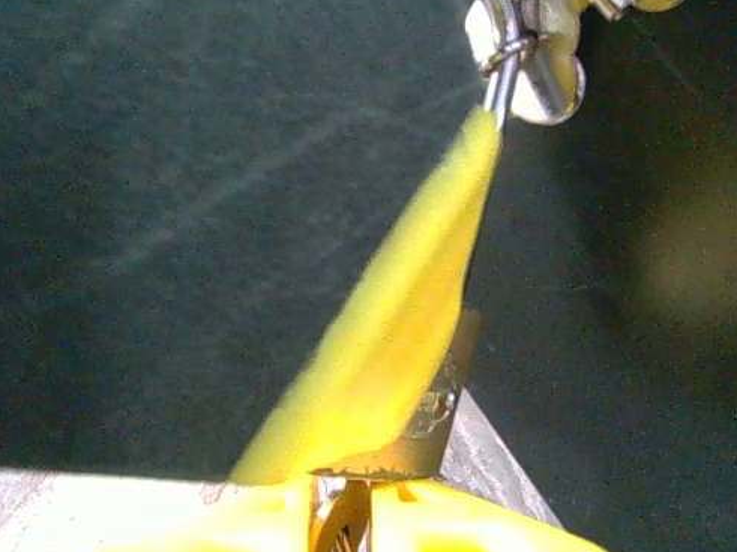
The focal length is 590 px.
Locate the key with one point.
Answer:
(336, 545)

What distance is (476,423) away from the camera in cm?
17.7

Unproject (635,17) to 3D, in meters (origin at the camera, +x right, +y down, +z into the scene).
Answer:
(0.050, -0.049, 0.113)

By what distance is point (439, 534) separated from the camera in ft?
0.237

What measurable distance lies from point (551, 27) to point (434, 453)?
0.083m

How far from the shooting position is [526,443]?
0.594 feet

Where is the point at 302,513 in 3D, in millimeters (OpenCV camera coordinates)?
(-9, 31, 75)

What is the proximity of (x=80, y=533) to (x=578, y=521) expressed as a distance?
13.9cm

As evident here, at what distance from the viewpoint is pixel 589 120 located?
12.4 cm

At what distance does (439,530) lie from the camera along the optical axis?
0.072m

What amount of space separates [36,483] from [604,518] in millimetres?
153

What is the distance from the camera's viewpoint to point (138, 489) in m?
0.141

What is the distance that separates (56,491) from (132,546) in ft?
0.283

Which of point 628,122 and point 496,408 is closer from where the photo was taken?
point 628,122

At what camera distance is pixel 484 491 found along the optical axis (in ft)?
0.554

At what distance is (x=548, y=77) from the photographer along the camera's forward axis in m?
0.120
